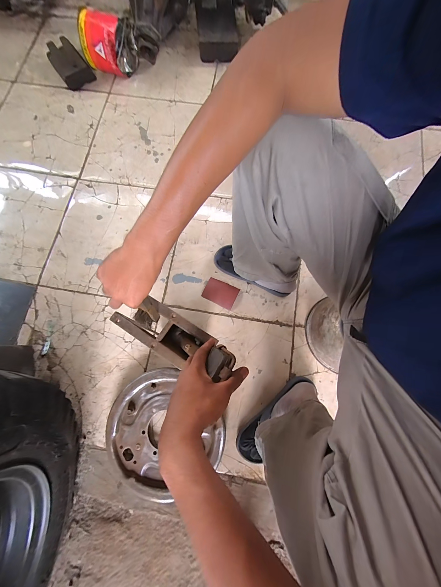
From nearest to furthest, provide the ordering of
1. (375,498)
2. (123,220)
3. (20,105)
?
(375,498)
(123,220)
(20,105)

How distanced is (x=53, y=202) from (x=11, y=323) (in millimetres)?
412

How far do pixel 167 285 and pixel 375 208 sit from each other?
547 mm

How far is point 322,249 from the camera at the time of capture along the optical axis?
1.112 feet

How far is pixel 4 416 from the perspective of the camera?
0.32 m

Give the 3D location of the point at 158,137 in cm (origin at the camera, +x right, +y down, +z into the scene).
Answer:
(-22.9, -58.0, 80.4)

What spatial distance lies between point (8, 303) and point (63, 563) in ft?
2.29

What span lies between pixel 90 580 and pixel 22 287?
0.79 metres

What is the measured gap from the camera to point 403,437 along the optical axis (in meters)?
0.24

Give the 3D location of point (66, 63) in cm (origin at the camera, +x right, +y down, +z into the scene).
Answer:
(-56.9, -84.9, 79.9)

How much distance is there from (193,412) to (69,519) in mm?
652

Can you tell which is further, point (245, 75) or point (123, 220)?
point (123, 220)

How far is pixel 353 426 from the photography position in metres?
0.28

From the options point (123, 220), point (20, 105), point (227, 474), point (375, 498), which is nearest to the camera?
point (375, 498)

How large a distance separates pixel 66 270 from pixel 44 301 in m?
0.12

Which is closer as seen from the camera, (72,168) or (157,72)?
(72,168)

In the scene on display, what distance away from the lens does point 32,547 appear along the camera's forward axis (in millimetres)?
429

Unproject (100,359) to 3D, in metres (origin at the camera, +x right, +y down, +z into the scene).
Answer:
(-0.349, 0.193, 0.633)

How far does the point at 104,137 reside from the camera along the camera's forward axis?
0.80 m

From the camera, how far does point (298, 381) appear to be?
578 millimetres

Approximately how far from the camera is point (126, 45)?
2.635 feet

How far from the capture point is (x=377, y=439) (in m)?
0.25

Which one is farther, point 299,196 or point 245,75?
point 299,196
